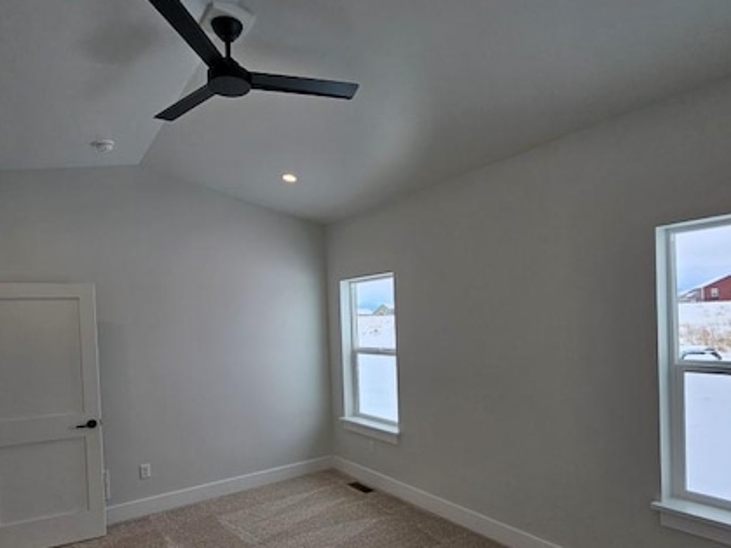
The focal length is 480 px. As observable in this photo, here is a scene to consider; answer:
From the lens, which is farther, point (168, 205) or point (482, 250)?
point (168, 205)

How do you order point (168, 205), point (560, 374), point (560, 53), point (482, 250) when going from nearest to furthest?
point (560, 53) < point (560, 374) < point (482, 250) < point (168, 205)

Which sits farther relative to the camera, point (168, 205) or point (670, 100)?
point (168, 205)

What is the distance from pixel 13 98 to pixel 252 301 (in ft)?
8.12

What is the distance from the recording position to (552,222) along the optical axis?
3.03 meters

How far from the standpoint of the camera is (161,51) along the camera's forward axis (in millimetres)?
2427

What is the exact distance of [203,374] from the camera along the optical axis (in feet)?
13.9

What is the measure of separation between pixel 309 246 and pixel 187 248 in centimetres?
126

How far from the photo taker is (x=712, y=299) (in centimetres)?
244

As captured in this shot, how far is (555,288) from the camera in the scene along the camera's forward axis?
9.78 feet

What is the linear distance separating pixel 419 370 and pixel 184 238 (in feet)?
7.76

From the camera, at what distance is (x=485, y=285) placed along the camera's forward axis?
3422 mm

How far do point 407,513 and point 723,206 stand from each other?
2930 millimetres

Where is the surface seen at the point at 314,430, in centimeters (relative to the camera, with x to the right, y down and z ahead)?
(-54, 165, 489)

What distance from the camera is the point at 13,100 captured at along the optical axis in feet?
8.50

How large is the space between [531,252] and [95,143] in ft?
9.94

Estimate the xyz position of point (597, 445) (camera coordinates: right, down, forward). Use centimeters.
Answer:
(131, 99, 271)

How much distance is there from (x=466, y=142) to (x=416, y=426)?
2.26 meters

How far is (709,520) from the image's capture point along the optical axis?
222 cm

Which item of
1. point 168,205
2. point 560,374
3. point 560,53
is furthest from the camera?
point 168,205

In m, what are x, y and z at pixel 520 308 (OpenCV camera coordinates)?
(1.00, 0.24, 3.18)

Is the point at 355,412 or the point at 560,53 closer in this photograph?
the point at 560,53

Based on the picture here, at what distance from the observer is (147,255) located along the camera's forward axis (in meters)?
4.09
